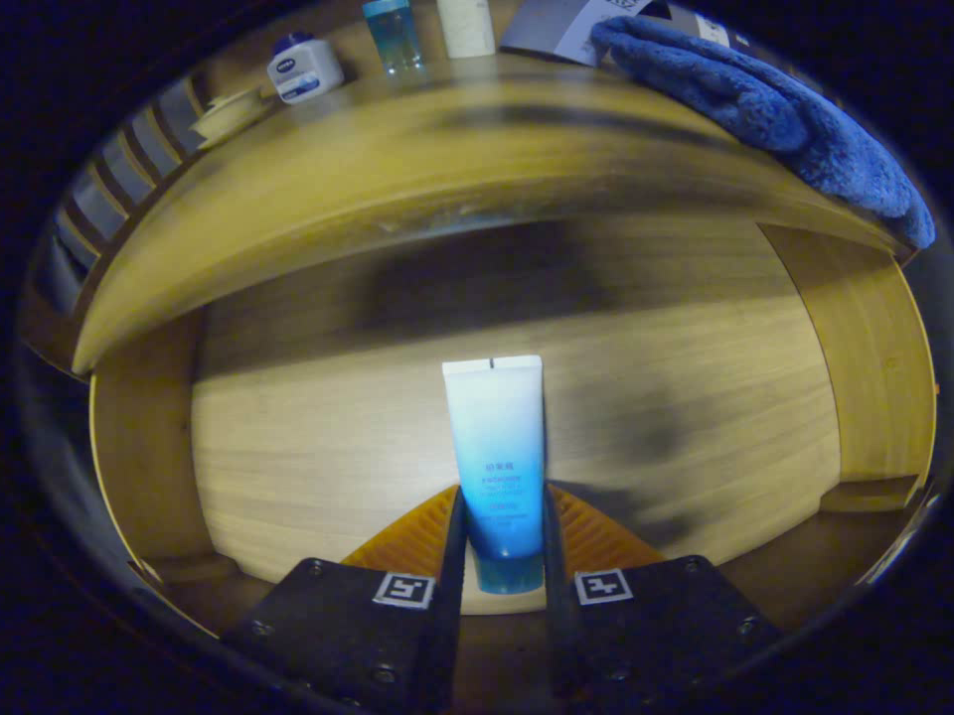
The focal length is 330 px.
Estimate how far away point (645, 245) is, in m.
0.20
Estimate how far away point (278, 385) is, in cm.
17.6
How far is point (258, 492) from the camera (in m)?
0.15
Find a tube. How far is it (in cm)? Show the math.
Pixel: (498, 447)
Edge pixels: (460, 480), (545, 472)
Span in the image = sqrt((545 - 460)^2 + (480 - 472)^2) = 85 px
Real span ≈ 3.6 cm
Distance from the camera = focal length * real span / span in the image = 330 * 3.6 / 85 = 14.0 cm
